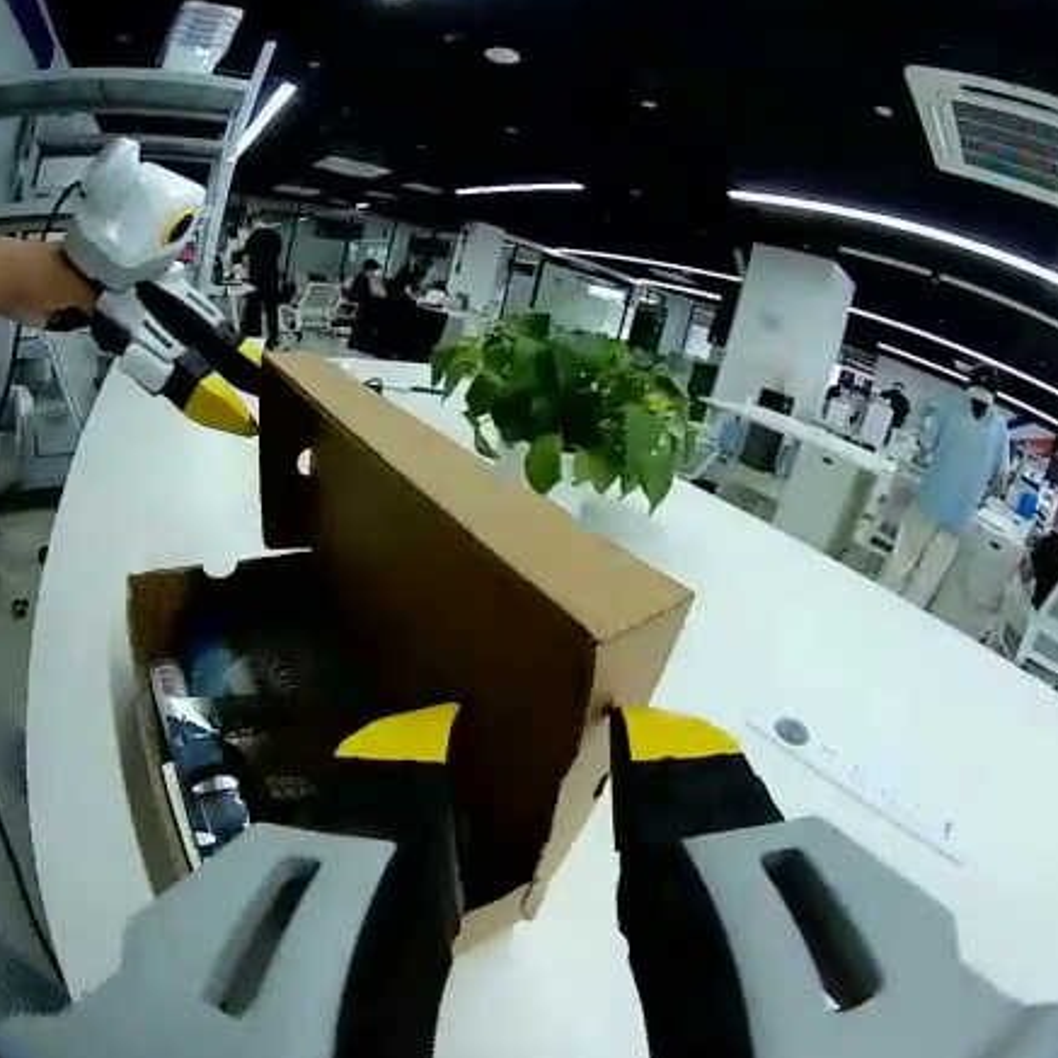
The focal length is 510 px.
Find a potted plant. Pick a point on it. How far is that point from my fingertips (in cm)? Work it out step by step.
Where the fingertips would meet: pixel (578, 693), depth ≈ 12.8 cm
Potted plant: pixel (599, 415), depth ≈ 62.4 cm
Forward = object depth - fingertip depth = 62.4 - 12.8 = 49.6 cm
Right of the fingertips ≈ 6.7 cm
Down from the fingertips ≈ -14.2 cm
Straight-line distance = √(forward² + right² + down²) = √(49.6² + 6.7² + (-14.2)²) = 52.0 cm
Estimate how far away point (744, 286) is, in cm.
524.2
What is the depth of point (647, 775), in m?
0.08
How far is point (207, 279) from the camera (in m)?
1.62
